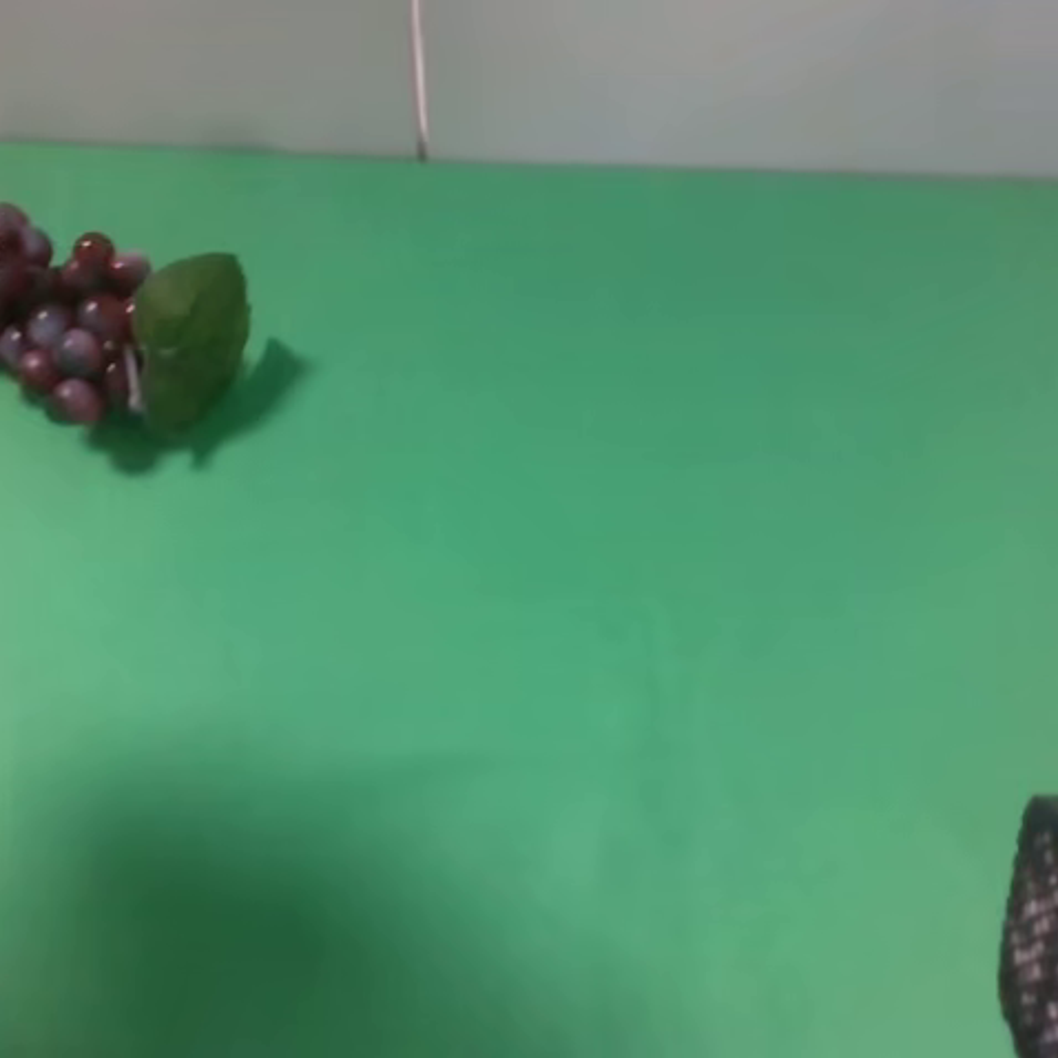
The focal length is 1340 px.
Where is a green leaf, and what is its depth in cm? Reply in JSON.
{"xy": [191, 333], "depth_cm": 52.9}
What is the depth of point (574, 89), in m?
0.634
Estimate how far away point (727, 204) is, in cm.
64.4
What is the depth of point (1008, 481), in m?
0.537
